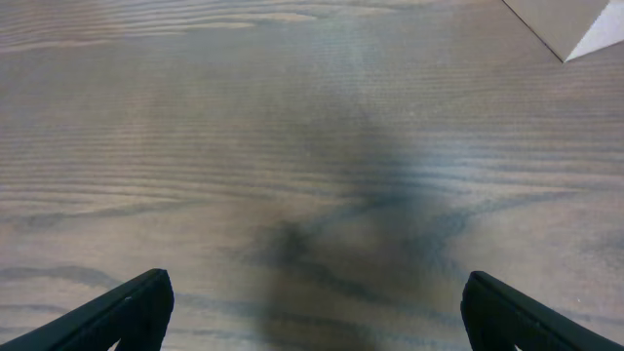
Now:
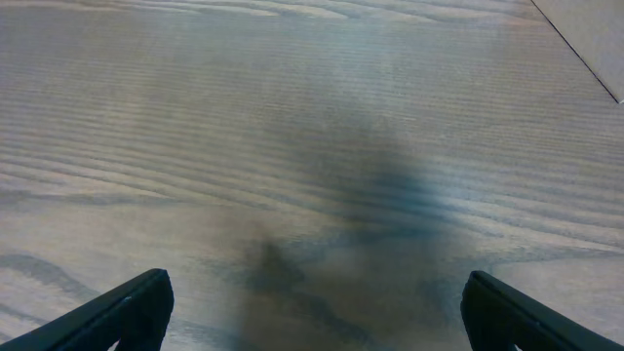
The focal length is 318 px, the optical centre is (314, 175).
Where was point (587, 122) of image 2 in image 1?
[537, 83]
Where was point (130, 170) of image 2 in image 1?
[146, 182]
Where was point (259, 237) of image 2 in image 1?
[265, 222]
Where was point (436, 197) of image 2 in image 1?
[411, 167]
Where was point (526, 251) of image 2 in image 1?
[492, 201]
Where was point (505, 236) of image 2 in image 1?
[473, 192]
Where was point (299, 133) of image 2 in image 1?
[287, 129]
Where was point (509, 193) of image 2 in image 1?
[473, 155]
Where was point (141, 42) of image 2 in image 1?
[136, 68]
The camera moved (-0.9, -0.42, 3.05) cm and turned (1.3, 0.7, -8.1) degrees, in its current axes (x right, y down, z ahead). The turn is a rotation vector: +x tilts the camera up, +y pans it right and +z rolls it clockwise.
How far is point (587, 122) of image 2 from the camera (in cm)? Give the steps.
Match in image 1: (537, 83)
Lens distortion: small
Corrected for the turn = (537, 83) rotated by (-1.3, -0.7, 8.1) degrees = (540, 123)
Shift in x = 540 − 587 = -47 px
Pixels from centre = 540 − 314 = 226 px
Depth = (focal length × move right − pixels from centre × move ahead) / shift = (318 × (-0.9) − 226 × 3.05) / (-47) = (-286.2 − 689.3) / (-47) = -975.5 / (-47) = 20.8 cm
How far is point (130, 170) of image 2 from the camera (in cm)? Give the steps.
Match in image 1: (146, 182)
Lens distortion: small
Corrected for the turn = (146, 182) rotated by (-1.3, -0.7, 8.1) degrees = (141, 165)
Shift in x = 141 − 130 = 11 px
Pixels from centre = 141 − 314 = -173 px
Depth = (focal length × move right − pixels from centre × move ahead) / shift = (318 × (-0.9) − (-173) × 3.05) / 11 = (-286.2 − (-527.65)) / 11 = 241.45 / 11 = 21.9 cm
